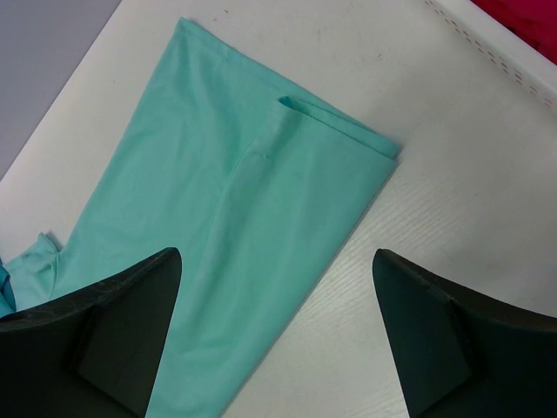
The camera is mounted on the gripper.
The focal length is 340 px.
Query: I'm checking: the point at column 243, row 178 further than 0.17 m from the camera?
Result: Yes
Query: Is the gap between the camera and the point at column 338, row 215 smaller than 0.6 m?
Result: Yes
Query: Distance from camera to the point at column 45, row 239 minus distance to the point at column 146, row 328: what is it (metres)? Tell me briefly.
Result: Around 0.403 m deeper.
